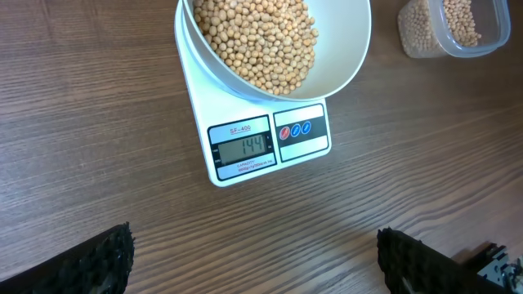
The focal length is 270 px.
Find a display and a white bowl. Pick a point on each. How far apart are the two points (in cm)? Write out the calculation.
Display: at (237, 150), depth ≈ 26.9 cm
White bowl: at (341, 15), depth ≈ 25.8 cm
Offset across the image ≈ 16.7 cm
Depth offset = 26.9 - 25.8 = 1.1 cm
Distance = √(offset across the image² + depth offset²) = √(16.7² + 1.1²) = 16.7 cm
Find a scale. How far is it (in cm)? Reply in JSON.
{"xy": [262, 135], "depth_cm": 27.9}
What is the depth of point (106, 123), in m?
0.239
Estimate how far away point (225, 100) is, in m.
0.261
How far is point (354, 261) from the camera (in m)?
0.344
